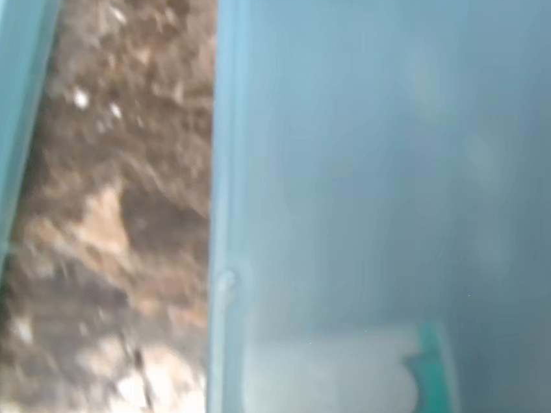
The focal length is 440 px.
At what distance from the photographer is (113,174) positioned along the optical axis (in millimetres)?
113

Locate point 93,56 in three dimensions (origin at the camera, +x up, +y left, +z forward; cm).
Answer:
(3.1, 3.8, 11.7)

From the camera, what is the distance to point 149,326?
10.8 centimetres

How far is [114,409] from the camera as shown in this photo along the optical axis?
10.8 centimetres

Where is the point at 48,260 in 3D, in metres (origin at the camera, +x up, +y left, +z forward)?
(-0.012, 0.049, 0.116)

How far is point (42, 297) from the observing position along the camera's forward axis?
4.54 inches

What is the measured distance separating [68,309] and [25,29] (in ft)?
0.18

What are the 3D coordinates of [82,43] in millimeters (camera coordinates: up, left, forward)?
(33, 41, 118)

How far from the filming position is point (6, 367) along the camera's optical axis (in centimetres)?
11.6

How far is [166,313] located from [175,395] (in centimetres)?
1.7

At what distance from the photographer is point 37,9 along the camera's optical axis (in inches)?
4.48

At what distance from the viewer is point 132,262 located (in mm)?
110

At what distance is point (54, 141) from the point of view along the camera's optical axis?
0.12 metres

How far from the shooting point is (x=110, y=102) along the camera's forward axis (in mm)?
115
